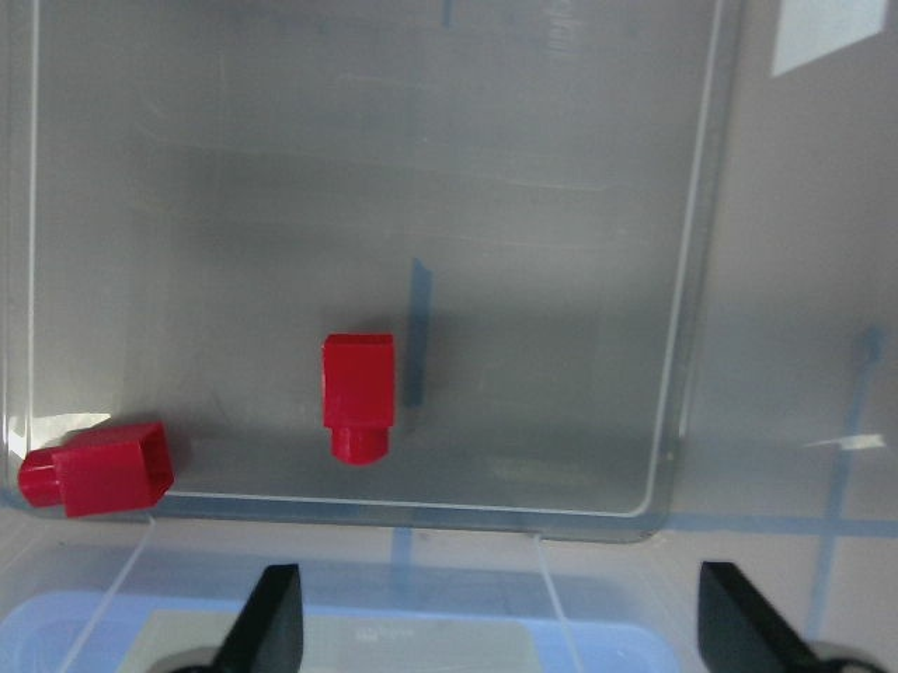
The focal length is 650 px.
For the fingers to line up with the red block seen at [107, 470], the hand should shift 162 mm to the left.
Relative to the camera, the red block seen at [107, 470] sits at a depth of 280 mm.
